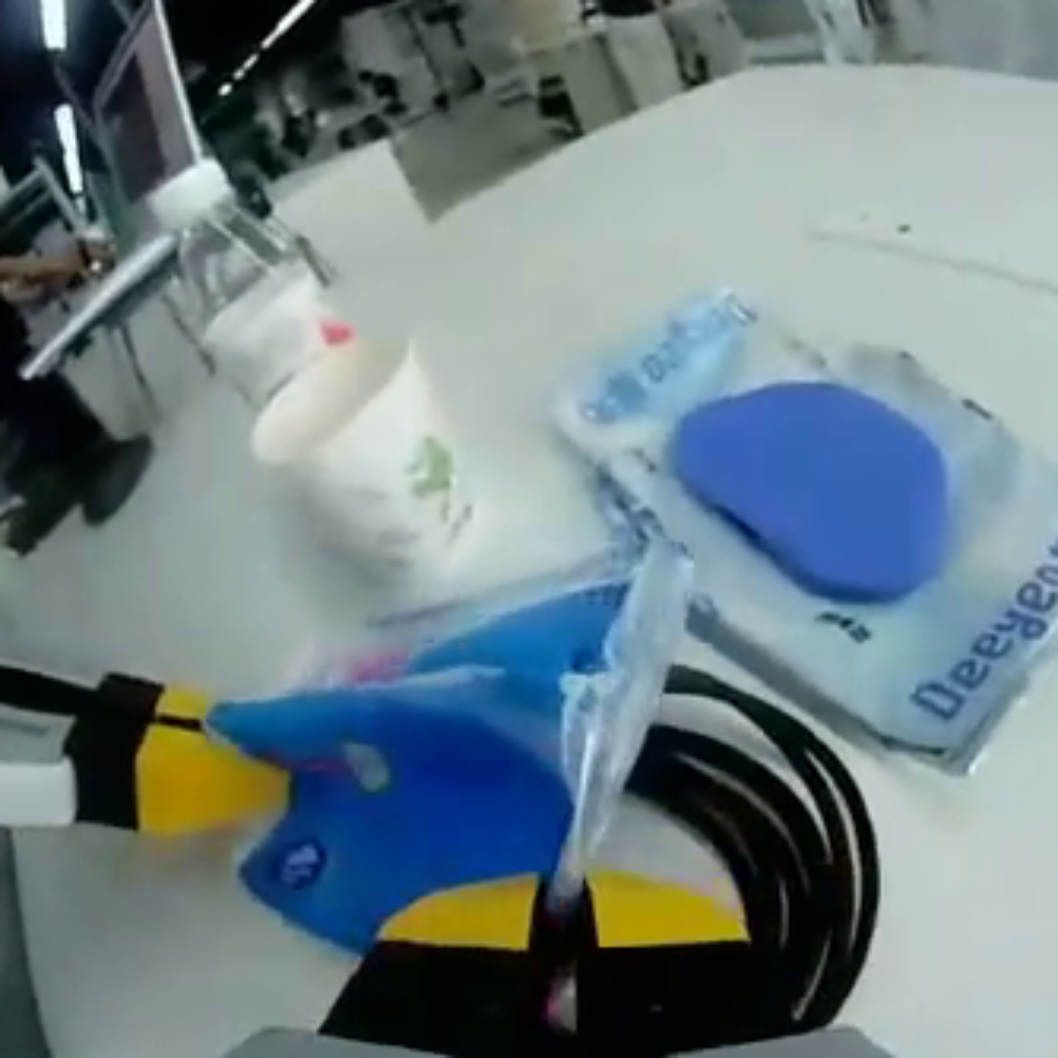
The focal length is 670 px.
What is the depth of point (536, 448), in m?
0.295
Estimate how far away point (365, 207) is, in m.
1.778
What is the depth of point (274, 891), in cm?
17.2
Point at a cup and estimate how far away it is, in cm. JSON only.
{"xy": [353, 432], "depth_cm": 19.7}
